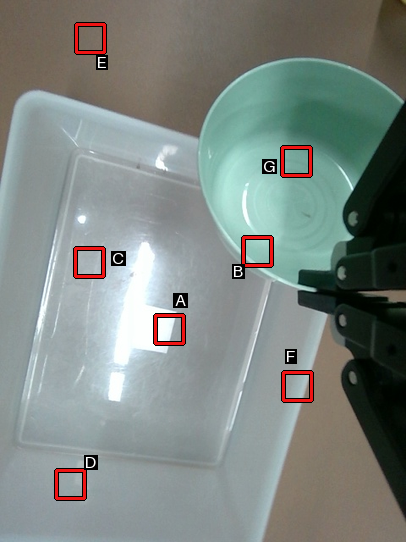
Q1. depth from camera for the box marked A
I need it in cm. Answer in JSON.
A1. {"estimate_cm": 33.3}

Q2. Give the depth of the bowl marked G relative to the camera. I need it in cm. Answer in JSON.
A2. {"estimate_cm": 19.5}

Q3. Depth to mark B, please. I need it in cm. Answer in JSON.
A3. {"estimate_cm": 19.1}

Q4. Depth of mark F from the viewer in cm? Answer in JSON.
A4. {"estimate_cm": 26.6}

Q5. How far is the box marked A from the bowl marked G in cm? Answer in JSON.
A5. {"estimate_cm": 20.8}

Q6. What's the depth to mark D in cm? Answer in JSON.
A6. {"estimate_cm": 30.0}

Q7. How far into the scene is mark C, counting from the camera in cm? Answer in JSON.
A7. {"estimate_cm": 31.1}

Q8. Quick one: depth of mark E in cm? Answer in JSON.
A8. {"estimate_cm": 28.6}

